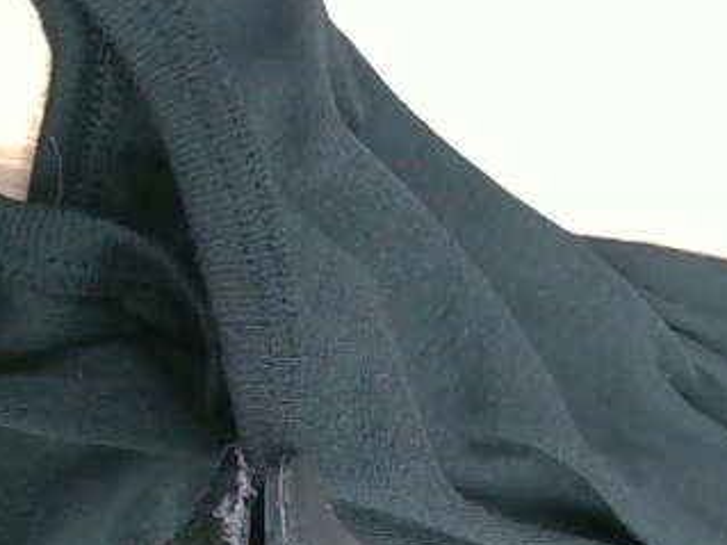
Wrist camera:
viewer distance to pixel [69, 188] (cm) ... 16.4
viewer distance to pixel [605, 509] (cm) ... 23.4
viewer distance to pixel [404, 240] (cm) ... 19.7
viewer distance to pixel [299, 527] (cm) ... 10.3
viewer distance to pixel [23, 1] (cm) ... 15.7
